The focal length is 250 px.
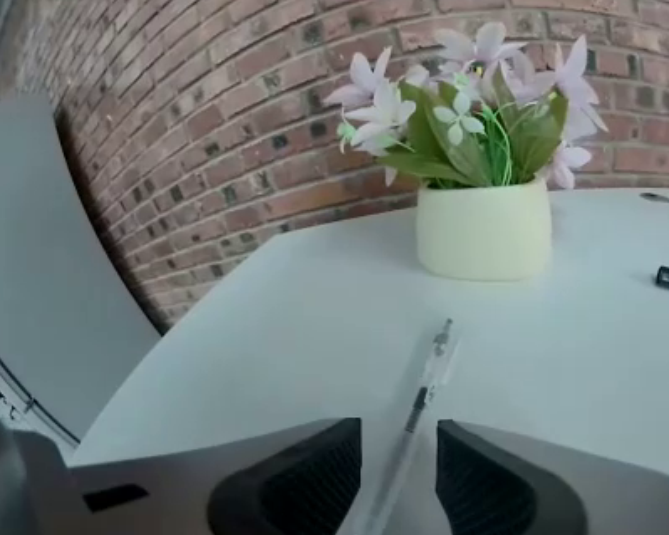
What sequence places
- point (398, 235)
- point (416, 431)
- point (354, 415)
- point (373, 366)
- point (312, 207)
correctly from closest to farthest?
point (416, 431)
point (354, 415)
point (373, 366)
point (398, 235)
point (312, 207)

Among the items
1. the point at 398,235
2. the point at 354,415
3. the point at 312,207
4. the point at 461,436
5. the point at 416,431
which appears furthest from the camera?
the point at 312,207

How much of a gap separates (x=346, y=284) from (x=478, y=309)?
144mm

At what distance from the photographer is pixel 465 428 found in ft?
0.254

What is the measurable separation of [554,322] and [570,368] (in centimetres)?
4.1

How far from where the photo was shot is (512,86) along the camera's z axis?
0.146 metres

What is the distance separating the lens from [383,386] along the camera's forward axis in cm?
14.5

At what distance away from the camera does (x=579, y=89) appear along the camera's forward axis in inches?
4.34

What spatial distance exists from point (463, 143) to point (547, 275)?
135 millimetres

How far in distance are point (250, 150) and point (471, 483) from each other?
634 mm

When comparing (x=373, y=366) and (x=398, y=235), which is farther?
(x=398, y=235)

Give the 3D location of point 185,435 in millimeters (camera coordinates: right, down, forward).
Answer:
(-121, 121, 164)

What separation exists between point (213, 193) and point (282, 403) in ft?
2.017

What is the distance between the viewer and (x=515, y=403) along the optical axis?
9.8 centimetres

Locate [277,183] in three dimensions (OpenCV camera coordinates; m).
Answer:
(-0.129, -0.185, 0.569)

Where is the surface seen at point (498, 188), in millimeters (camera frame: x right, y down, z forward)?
(119, -63, 162)

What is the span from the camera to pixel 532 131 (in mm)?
144

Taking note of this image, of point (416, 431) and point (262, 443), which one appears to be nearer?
point (262, 443)

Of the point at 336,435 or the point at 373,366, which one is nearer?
the point at 336,435

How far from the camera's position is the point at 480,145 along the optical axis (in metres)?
0.155

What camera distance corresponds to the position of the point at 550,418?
8.2 centimetres

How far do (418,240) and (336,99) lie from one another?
15.1 cm

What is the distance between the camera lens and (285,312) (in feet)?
0.874
